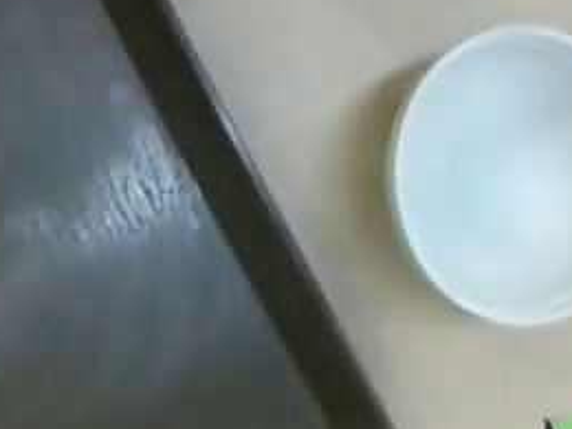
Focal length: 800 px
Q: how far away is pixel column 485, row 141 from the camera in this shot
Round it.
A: ~33 centimeters
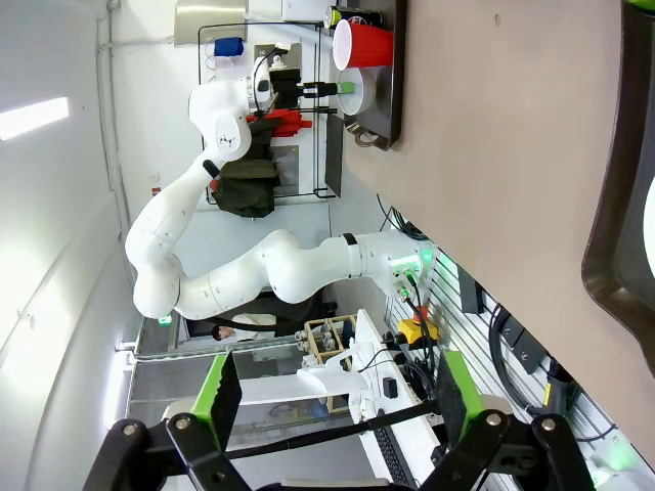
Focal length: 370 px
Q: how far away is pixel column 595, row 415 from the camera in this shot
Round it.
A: ~42 centimeters
